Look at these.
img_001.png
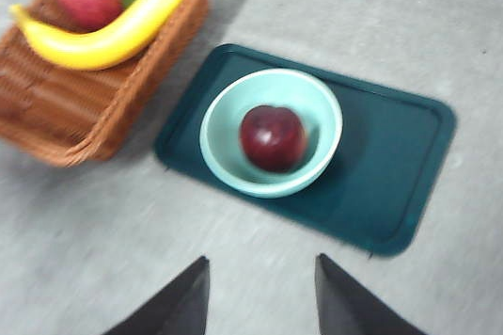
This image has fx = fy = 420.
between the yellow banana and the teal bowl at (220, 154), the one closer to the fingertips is the teal bowl.
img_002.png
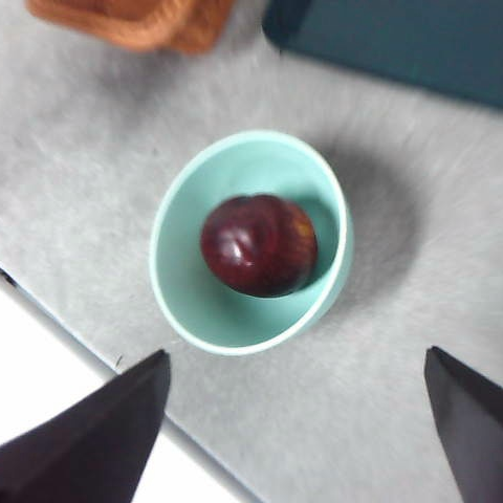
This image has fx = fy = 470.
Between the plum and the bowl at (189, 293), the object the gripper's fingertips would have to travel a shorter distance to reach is the plum.
